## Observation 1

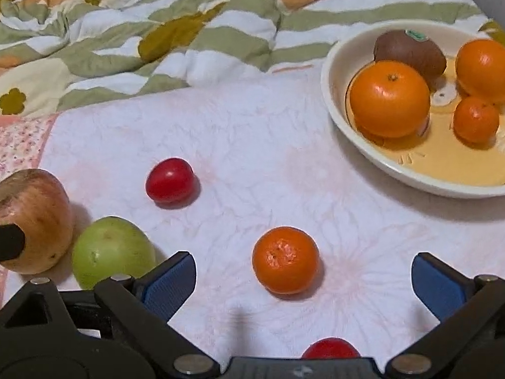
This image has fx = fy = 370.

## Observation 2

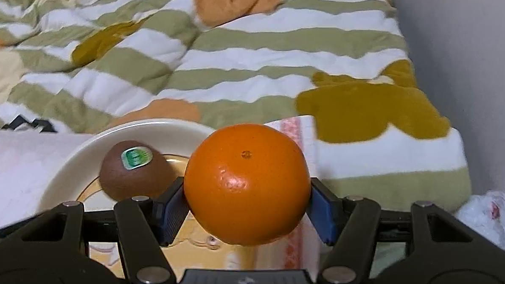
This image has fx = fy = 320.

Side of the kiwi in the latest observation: left.
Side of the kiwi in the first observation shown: right.
